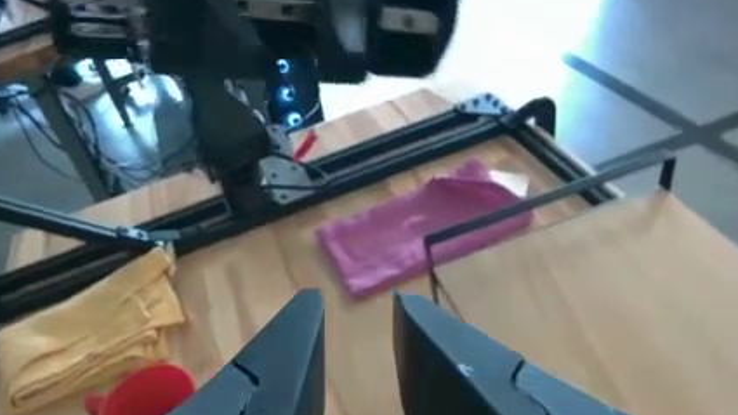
Measured from the camera, the surface at column 224, row 172 is 69.0 centimeters away.
Measured from the camera, the surface at column 735, row 120 is 210.5 centimeters away.
Measured from the camera, the surface at column 553, row 61 is 261.9 centimeters away.
Measured from the camera, the surface at column 653, row 115 is 220.0 centimeters away.
Measured from the camera, the surface at column 99, row 39 is 23.3 centimeters away.
